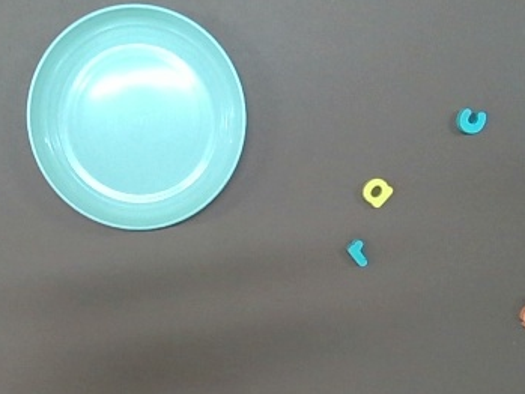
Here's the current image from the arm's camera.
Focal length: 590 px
Operator: Can the hand, opened 50 cm, get around the green plate @ (137, 106)?
A: Yes
B: No
Robot: A
Operator: what depth is the green plate @ (137, 106) at
A: 24.7 cm
B: 53.8 cm
Robot: B
